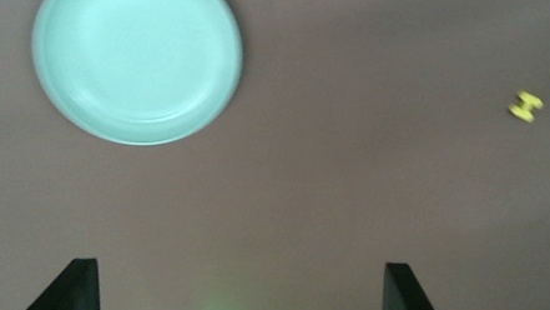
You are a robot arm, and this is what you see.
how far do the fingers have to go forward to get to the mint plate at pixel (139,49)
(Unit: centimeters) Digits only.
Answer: 35.1
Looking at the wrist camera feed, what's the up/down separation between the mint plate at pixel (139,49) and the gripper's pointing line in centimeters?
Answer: up 8.9
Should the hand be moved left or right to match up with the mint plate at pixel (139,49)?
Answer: left
